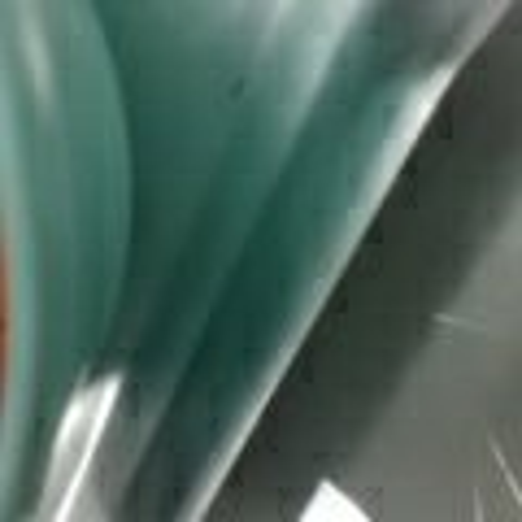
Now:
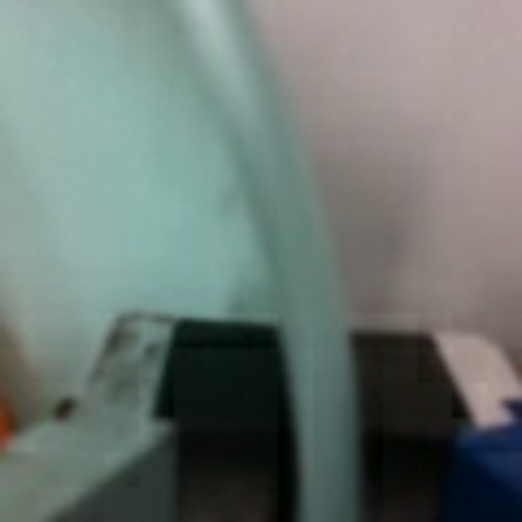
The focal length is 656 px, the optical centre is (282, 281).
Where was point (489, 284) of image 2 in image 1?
out of view
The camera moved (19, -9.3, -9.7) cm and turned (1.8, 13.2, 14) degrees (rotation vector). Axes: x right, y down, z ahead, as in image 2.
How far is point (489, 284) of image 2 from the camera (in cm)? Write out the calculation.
Match in image 1: out of view, so can't triangulate
Depth ~ 22.0 cm
